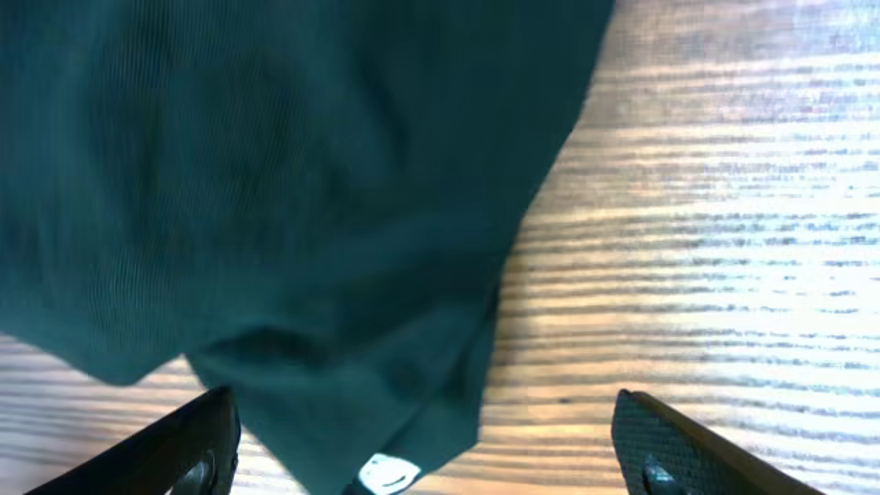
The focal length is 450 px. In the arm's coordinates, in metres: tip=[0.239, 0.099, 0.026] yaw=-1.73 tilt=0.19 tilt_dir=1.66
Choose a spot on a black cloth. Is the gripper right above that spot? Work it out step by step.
Black cloth: at (277, 157)
Where the gripper would land: (459, 313)
Offset right in the picture ≈ -0.049 m
Offset up in the picture ≈ 0.043 m
Picture right, in the arm's axes = (cos(yaw), sin(yaw)) = (cos(-1.73), sin(-1.73)) = (-0.159, -0.987)
Picture up, in the arm's axes = (-sin(yaw), cos(yaw)) = (0.987, -0.159)
Move = offset right × picture right + offset up × picture up = -0.049 × (-0.159, -0.987) + 0.043 × (0.987, -0.159) = (0.050, 0.042) m
Target = tip + move = (0.239, 0.099) + (0.050, 0.042) = (0.289, 0.141) m
Distance to move = √(0.050² + 0.042²) = 0.065 m
Lined up (within 0.02 m)? 0.065 ≥ 0.02, so no
